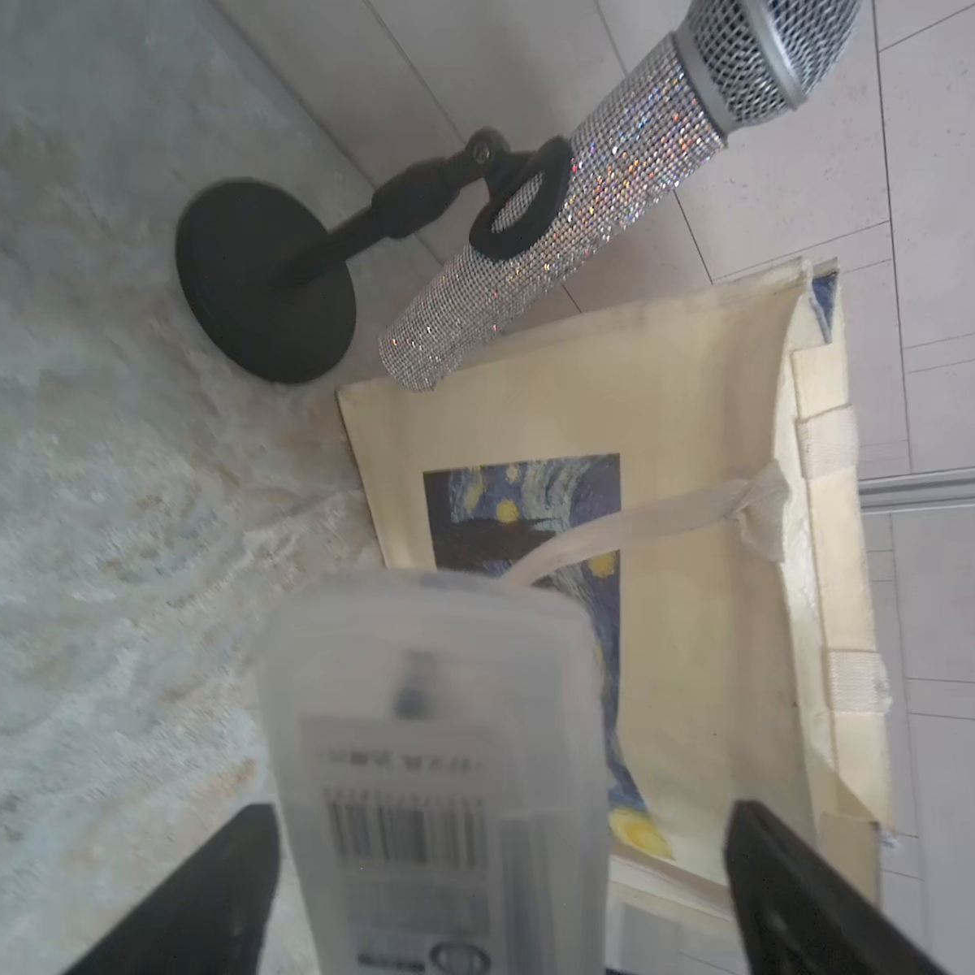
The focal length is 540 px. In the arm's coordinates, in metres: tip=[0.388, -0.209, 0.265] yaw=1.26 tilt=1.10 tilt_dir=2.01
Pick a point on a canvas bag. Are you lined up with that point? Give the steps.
Canvas bag: at (682, 400)
Going straight down, the gripper lands at: (38, 704)
Error right in the picture ≈ 0.150 m
Error up in the picture ≈ 0.121 m
Picture right, in the arm's axes = (cos(yaw), sin(yaw)) = (cos(1.26), sin(1.26)) = (0.306, 0.952)
Picture up, in the arm's axes = (-sin(yaw), cos(yaw)) = (-0.952, 0.306)
Move = error right × picture right + error up × picture up = 0.150 × (0.306, 0.952) + 0.121 × (-0.952, 0.306) = (-0.069, 0.180) m
Target = tip + move = (0.388, -0.209) + (-0.069, 0.180) = (0.319, -0.029) m
Distance to move = √((-0.069)² + 0.180²) = 0.193 m
Lined up (within 0.02 m)? 0.193 ≥ 0.02, so no
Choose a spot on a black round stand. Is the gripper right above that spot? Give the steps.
Black round stand: at (287, 330)
Going straight down, the gripper lands at: (38, 704)
Error right in the picture ≈ 0.092 m
Error up in the picture ≈ 0.195 m
Picture right, in the arm's axes = (cos(yaw), sin(yaw)) = (cos(1.26), sin(1.26)) = (0.306, 0.952)
Picture up, in the arm's axes = (-sin(yaw), cos(yaw)) = (-0.952, 0.306)
Move = error right × picture right + error up × picture up = 0.092 × (0.306, 0.952) + 0.195 × (-0.952, 0.306) = (-0.157, 0.147) m
Target = tip + move = (0.388, -0.209) + (-0.157, 0.147) = (0.231, -0.062) m
Distance to move = √((-0.157)² + 0.147²) = 0.215 m
Lined up (within 0.02 m)? 0.215 ≥ 0.02, so no
